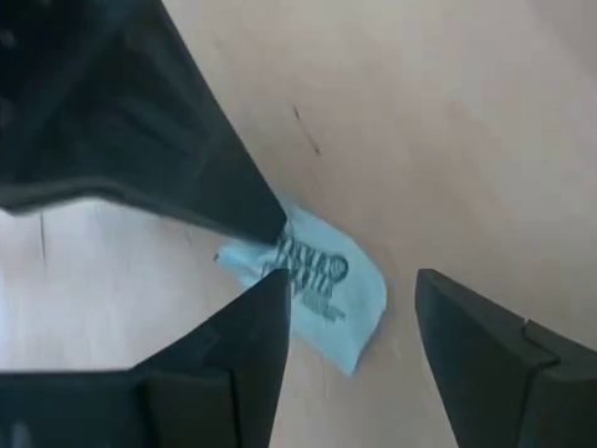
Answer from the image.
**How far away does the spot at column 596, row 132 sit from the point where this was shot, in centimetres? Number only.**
9.5

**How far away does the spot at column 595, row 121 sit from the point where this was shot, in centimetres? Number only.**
9.5

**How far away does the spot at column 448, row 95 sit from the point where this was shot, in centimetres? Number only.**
11.8

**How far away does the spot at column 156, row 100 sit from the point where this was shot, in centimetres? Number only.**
10.7

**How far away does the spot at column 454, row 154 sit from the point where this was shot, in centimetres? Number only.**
11.4

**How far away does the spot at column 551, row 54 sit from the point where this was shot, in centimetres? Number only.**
10.4

